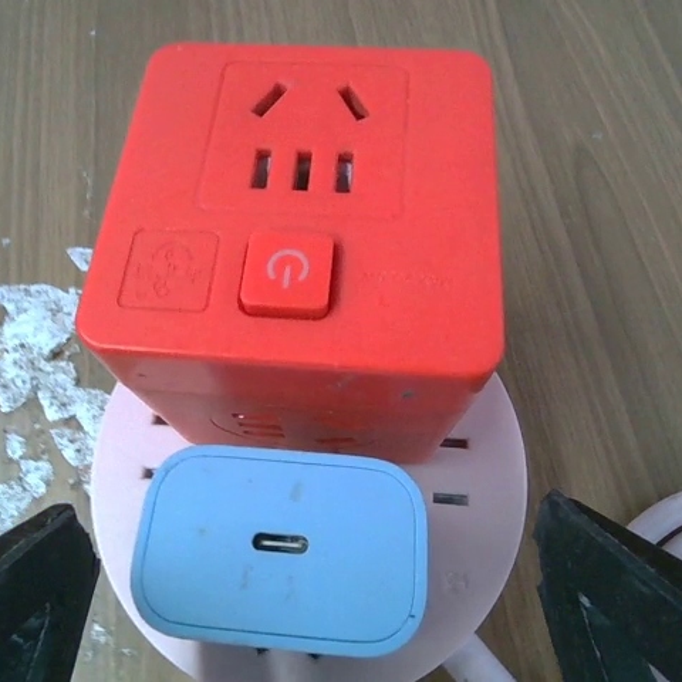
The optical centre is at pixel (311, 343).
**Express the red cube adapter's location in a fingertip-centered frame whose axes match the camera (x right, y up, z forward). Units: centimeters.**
-0.2, 4.9, -1.6

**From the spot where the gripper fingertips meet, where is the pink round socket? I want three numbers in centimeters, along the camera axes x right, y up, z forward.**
3.8, -0.1, 2.7

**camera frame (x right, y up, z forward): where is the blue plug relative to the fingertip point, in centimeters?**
-0.5, 0.3, -1.4

